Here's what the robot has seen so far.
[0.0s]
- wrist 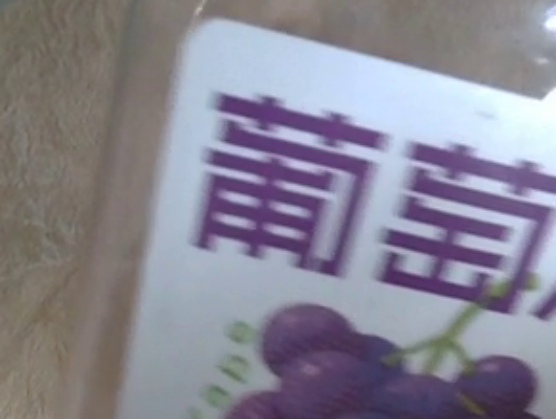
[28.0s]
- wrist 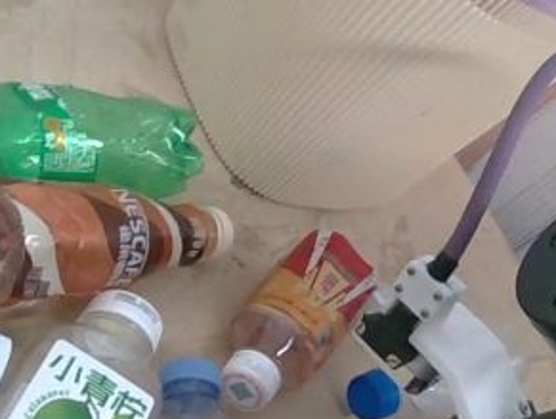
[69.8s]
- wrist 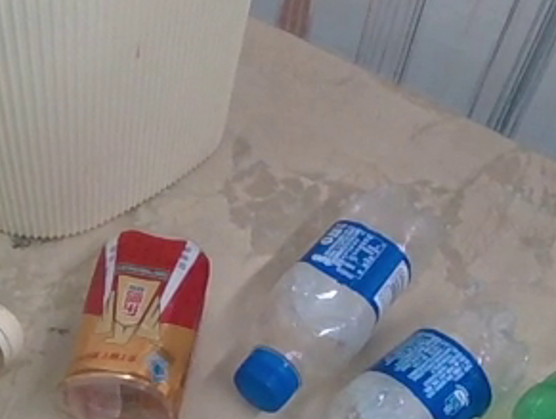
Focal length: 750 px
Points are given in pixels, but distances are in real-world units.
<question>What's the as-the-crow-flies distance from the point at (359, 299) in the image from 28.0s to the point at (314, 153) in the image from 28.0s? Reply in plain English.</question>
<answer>Just about 113 mm.</answer>
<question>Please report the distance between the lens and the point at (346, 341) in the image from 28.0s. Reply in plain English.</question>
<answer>504 mm.</answer>
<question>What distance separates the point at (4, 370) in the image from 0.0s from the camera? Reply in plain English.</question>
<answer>Estimated at 112 mm.</answer>
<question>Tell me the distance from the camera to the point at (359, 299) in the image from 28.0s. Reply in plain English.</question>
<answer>It's about 447 mm away.</answer>
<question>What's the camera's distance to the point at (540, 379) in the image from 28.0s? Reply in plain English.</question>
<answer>Its depth is about 630 mm.</answer>
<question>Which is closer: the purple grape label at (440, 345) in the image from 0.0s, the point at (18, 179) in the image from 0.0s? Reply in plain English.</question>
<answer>The purple grape label at (440, 345) in the image from 0.0s sits closer.</answer>
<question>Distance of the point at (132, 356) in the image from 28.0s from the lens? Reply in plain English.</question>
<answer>Around 345 mm.</answer>
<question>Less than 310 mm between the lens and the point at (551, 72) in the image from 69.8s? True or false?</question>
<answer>false</answer>
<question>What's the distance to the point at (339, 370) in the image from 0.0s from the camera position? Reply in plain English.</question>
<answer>Around 69 mm.</answer>
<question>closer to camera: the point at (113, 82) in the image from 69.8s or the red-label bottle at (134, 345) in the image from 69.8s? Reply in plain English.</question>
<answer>Looks like the red-label bottle at (134, 345) in the image from 69.8s.</answer>
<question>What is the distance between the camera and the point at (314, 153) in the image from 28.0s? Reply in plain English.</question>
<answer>That's 510 mm.</answer>
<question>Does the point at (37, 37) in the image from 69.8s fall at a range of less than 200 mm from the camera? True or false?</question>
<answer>false</answer>
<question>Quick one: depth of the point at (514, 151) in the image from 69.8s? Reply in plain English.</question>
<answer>Depth: 600 mm.</answer>
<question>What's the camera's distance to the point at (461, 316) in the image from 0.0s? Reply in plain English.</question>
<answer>Maybe 68 mm.</answer>
